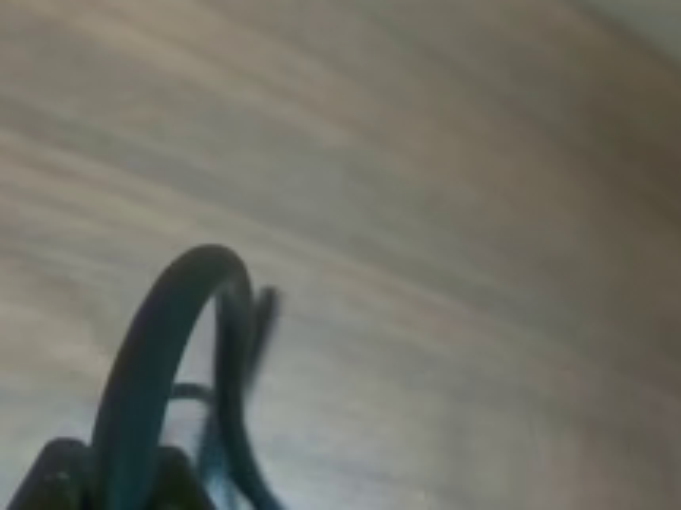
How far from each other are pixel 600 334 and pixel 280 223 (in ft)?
0.850

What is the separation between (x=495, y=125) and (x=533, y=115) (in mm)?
43

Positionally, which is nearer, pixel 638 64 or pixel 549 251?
pixel 549 251

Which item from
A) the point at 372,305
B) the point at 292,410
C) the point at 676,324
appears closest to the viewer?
the point at 292,410

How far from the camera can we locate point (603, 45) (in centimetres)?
73.4

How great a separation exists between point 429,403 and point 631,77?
337 millimetres

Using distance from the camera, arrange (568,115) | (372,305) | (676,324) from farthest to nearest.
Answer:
(676,324) > (568,115) > (372,305)

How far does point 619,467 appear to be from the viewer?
2.116 feet

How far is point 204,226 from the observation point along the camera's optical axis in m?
0.442

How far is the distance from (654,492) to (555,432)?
9.9 centimetres

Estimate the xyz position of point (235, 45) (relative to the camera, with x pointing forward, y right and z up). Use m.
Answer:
(0.474, -0.049, 0.097)

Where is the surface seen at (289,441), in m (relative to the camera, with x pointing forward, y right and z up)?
(0.457, -0.024, -0.079)

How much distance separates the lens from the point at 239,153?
0.464 metres

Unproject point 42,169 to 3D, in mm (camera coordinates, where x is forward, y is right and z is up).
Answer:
(384, -115, 32)

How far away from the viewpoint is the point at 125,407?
9.0 cm

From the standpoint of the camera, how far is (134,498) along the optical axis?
82 mm

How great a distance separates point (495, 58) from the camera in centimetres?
63.4

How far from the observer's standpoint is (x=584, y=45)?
28.16 inches

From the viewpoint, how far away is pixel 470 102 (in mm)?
605

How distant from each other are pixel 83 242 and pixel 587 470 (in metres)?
0.344

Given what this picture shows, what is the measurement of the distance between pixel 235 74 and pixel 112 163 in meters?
0.088

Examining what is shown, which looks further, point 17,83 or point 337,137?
point 337,137

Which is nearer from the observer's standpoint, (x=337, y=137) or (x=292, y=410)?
(x=292, y=410)
